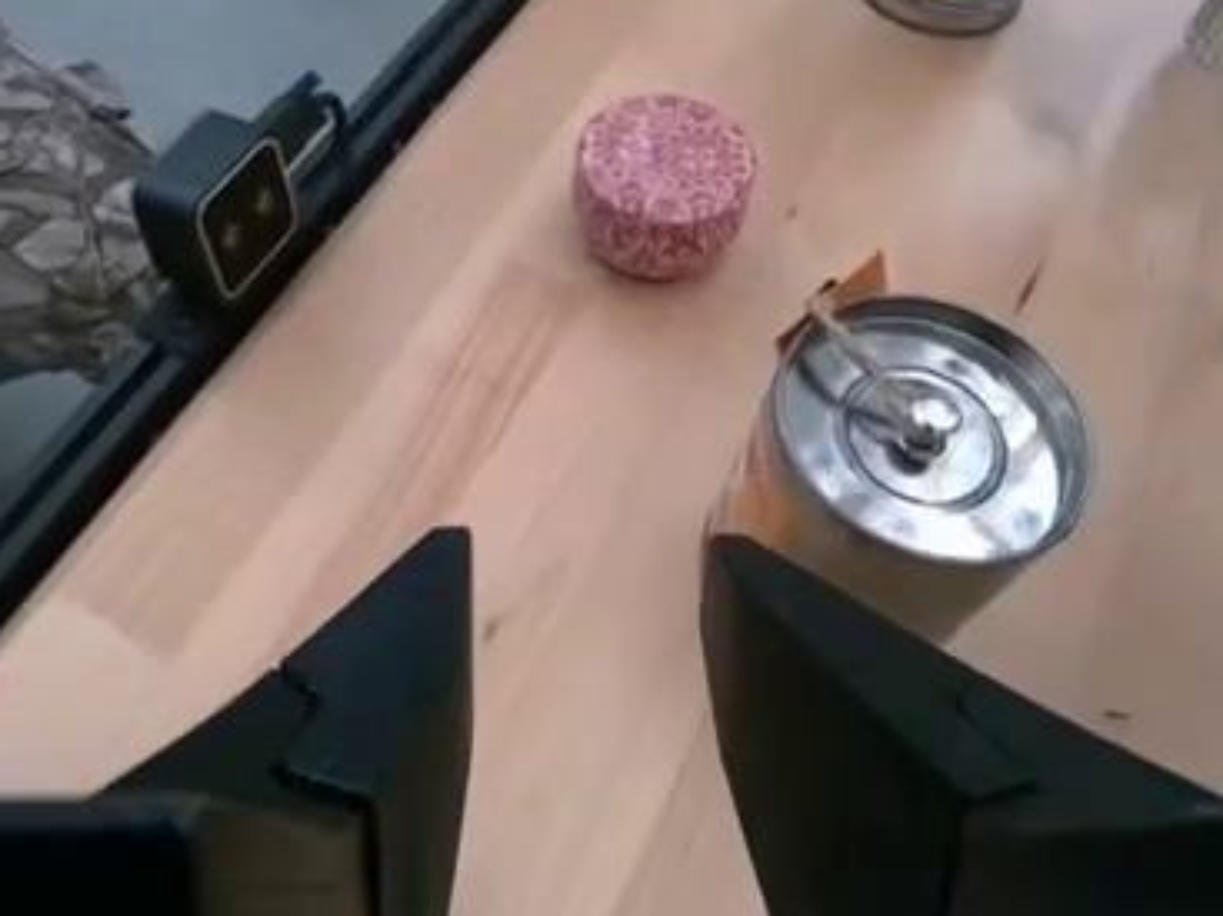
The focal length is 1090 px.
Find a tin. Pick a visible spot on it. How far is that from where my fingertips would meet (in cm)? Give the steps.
Where the fingertips would meet: pixel (607, 587), depth ≈ 10.9 cm
Tin: pixel (914, 531), depth ≈ 24.2 cm
Forward = object depth - fingertip depth = 24.2 - 10.9 = 13.3 cm
Right of the fingertips ≈ 8.2 cm
Down from the fingertips ≈ 1.0 cm
Distance = sqrt(forward^2 + right^2 + down^2) = sqrt(13.3^2 + 8.2^2 + 1.0^2) = 15.7 cm
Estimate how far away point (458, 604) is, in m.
0.088
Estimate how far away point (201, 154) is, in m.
0.340
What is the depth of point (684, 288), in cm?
38.8
